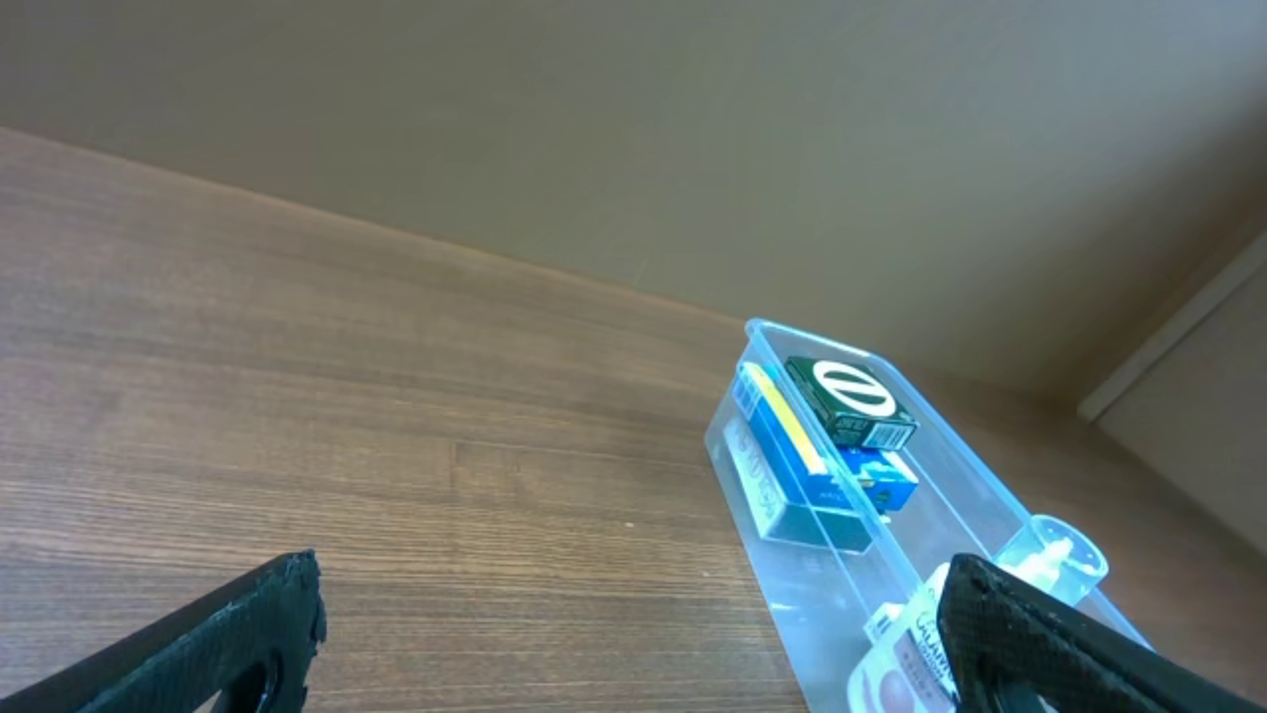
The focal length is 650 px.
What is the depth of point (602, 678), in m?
0.282
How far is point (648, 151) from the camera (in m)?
0.586
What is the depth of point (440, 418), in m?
0.385
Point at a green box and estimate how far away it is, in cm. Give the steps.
Pixel: (864, 418)
Endpoints: (810, 358), (890, 449)
Size in the image = sqrt((890 - 810)**2 + (449 - 358)**2) = 121 px
True size ~ 7.4 cm
Distance from the camera = focal length * true size / size in the image = 650 * 7.4 / 121 = 39.8 cm
